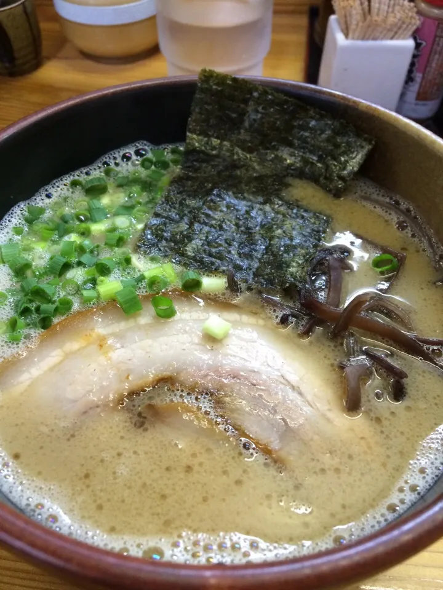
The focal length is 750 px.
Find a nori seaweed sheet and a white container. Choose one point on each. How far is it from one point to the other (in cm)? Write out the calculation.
Nori seaweed sheet: pixel (251, 184), depth: about 35.2 cm
White container: pixel (365, 66), depth: about 38.0 cm
Offset in the image plane: about 8.7 cm
Depth offset = 38.0 - 35.2 = 2.8 cm
Straight-line distance = sqrt(offset in the image plane^2 + depth offset^2) = sqrt(8.7^2 + 2.8^2) = 9.1 cm
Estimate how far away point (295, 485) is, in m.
0.267
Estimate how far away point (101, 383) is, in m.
0.285
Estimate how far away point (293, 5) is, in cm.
48.8
